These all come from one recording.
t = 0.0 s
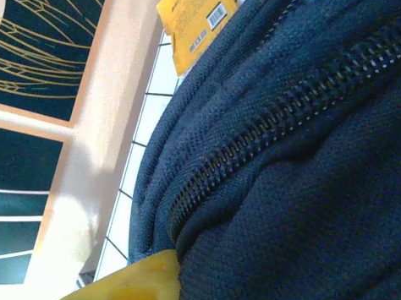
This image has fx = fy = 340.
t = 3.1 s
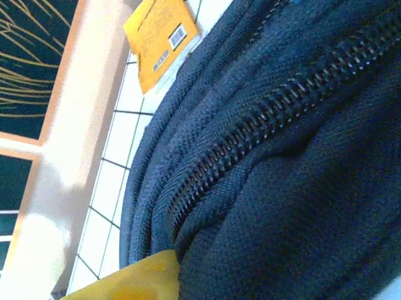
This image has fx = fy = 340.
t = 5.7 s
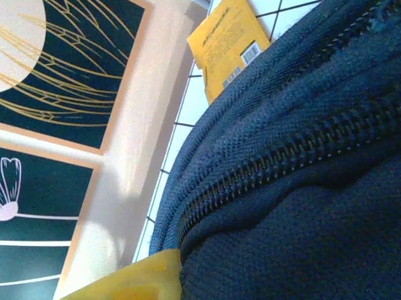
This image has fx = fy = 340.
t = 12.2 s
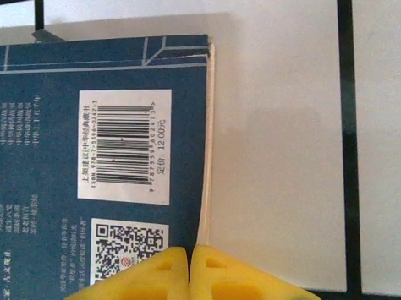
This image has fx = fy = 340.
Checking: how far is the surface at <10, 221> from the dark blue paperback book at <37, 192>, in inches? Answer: 0.6 inches
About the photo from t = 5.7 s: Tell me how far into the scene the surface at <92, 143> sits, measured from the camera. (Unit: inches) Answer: 26.4 inches
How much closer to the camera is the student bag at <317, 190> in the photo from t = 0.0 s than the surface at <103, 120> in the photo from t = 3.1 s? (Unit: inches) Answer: 26.2 inches
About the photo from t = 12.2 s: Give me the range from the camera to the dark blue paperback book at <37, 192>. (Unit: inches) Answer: 4.1 inches
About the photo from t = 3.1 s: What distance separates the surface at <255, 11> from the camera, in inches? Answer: 3.4 inches
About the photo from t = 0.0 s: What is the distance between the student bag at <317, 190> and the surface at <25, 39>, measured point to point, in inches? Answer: 25.7 inches
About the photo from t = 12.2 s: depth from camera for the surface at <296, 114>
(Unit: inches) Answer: 3.8 inches
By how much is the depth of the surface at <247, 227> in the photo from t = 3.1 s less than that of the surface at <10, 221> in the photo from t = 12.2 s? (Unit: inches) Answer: 1.5 inches
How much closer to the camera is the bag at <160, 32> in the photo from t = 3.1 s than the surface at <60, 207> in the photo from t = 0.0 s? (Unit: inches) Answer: 4.5 inches
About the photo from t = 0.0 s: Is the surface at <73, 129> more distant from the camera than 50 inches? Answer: No
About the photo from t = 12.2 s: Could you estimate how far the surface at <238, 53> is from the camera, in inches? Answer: 4.0 inches
